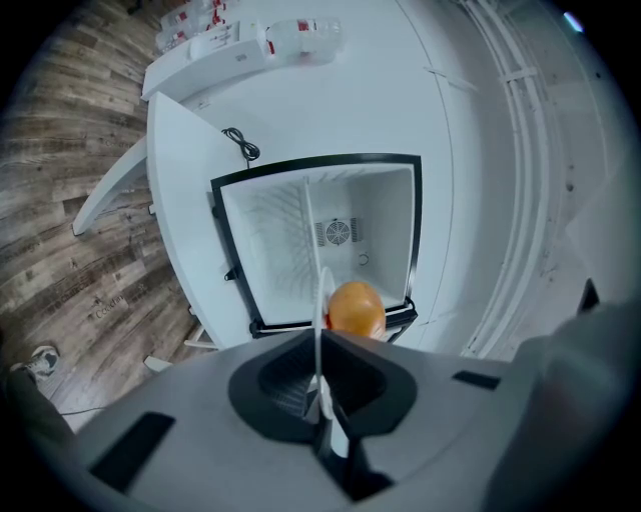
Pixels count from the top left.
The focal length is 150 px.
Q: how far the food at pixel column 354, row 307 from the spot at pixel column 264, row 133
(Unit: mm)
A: 877
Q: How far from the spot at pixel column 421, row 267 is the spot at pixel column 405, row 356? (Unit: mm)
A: 1348
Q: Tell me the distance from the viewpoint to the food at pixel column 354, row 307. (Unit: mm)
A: 143
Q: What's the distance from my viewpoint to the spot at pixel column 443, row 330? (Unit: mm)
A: 1542
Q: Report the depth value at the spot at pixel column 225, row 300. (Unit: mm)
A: 303
